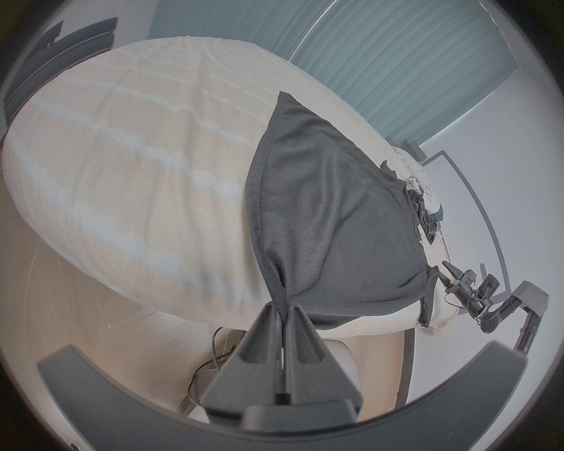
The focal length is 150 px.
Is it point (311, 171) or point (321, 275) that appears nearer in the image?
point (321, 275)

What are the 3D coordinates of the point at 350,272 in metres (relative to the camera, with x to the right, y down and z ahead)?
(0.077, 0.052, 0.157)

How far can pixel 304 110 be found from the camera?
0.28 metres

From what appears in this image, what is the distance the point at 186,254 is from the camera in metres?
0.10

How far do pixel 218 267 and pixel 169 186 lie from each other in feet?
0.25

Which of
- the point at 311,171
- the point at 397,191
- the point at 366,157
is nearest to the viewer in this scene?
the point at 311,171

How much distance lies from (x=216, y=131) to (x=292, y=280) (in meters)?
0.18

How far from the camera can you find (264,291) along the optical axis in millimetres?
115

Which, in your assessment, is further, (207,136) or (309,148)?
(309,148)

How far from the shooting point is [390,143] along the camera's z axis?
4.657 feet

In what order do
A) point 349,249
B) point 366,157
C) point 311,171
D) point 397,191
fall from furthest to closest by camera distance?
point 397,191 > point 366,157 > point 311,171 > point 349,249

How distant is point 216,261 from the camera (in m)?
0.10

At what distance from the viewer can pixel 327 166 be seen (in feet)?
0.76

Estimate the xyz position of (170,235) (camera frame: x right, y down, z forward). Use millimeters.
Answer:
(-78, 7, 93)

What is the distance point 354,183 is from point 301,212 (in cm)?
16.5

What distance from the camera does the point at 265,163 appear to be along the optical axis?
0.16 meters

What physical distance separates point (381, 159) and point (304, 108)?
468 mm

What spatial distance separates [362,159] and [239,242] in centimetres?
38.5

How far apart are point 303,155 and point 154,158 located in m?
0.18

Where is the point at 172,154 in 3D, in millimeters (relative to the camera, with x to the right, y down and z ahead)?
(-98, -64, 112)

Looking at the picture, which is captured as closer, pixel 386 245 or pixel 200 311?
pixel 200 311

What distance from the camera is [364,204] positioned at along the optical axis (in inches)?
9.65

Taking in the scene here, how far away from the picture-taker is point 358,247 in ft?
0.60
